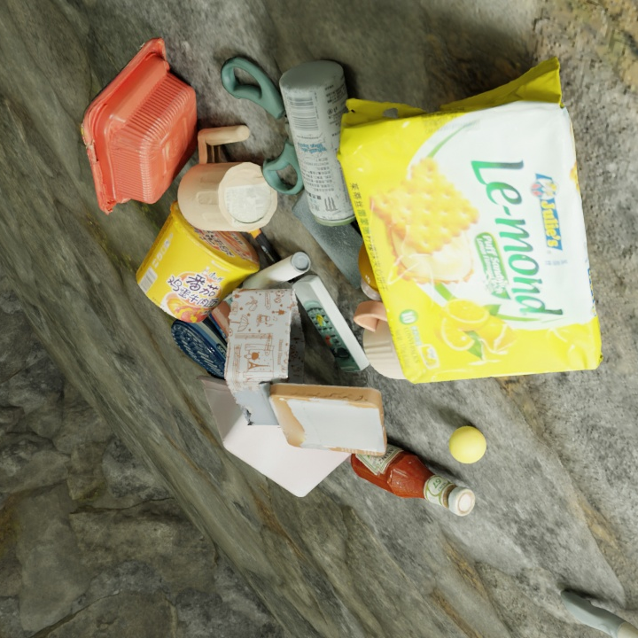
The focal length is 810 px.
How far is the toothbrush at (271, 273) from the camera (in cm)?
106.8
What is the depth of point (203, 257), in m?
1.002
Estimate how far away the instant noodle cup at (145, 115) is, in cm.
98.5
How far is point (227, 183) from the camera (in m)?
0.920
